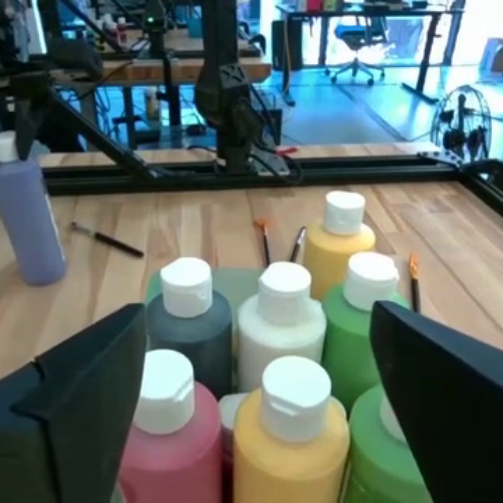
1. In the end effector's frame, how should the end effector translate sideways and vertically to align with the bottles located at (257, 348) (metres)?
right: 0.005 metres and down: 0.079 metres
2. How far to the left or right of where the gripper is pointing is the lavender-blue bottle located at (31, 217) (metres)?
left: 0.209 metres
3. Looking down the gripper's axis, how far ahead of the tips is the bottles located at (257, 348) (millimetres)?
~111 millimetres
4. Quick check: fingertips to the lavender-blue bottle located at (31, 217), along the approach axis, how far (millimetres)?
~344 millimetres
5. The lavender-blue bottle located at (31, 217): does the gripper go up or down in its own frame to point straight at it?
down
